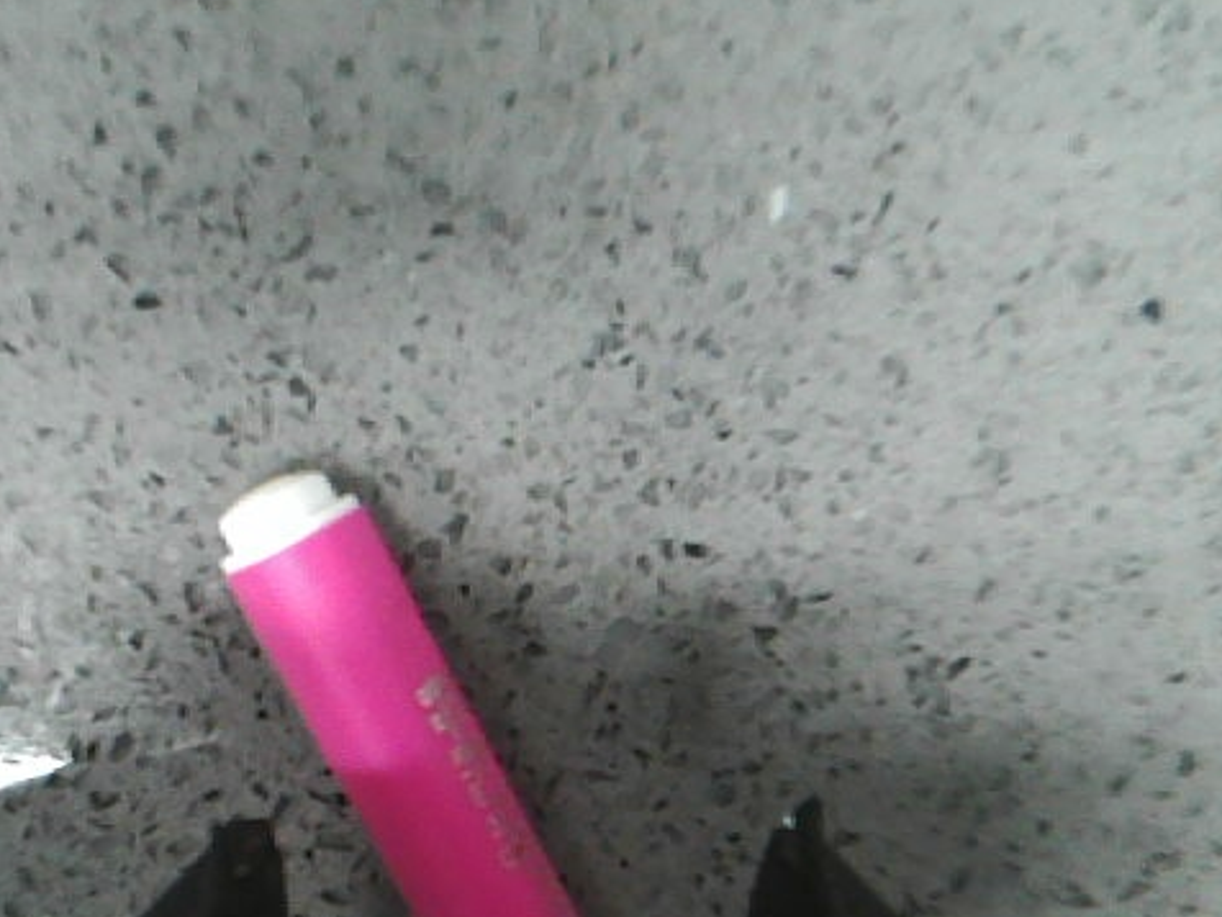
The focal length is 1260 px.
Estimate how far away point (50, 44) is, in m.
0.13
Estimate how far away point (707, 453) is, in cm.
14.0
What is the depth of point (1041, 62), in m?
0.14
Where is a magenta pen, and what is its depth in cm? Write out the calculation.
Location: (324, 594)
Opposite edges: (409, 900), (531, 835)
Size in the image = sqrt((531 - 409)**2 + (900 - 835)**2) = 138 px
Real size ~ 1.4 cm
Depth = focal length * real size / size in the image = 1260 * 1.4 / 138 = 12.8 cm
